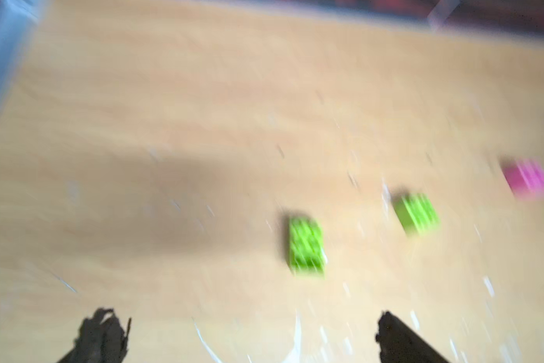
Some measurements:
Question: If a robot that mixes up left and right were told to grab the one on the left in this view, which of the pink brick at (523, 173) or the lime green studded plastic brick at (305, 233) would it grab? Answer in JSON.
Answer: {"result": "the pink brick"}

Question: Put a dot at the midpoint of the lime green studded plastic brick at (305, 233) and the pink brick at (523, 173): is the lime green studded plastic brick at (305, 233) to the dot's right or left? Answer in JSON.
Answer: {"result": "left"}

